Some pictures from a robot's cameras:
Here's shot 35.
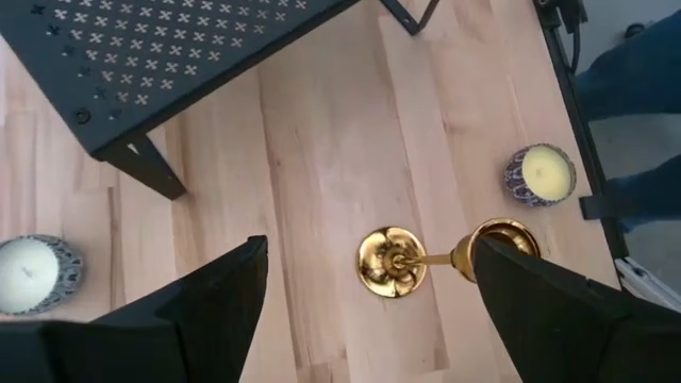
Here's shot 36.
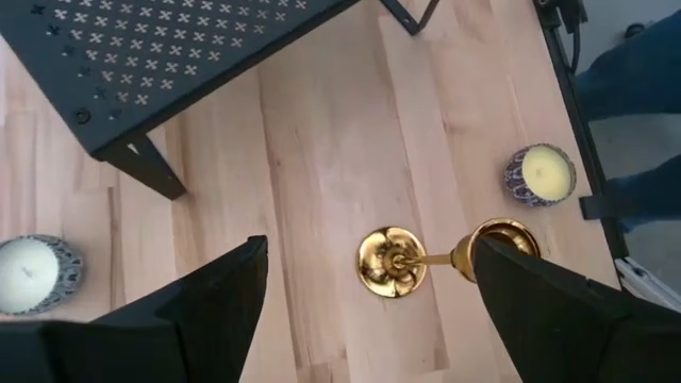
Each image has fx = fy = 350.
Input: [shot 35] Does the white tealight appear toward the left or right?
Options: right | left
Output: left
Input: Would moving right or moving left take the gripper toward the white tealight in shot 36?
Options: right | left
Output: left
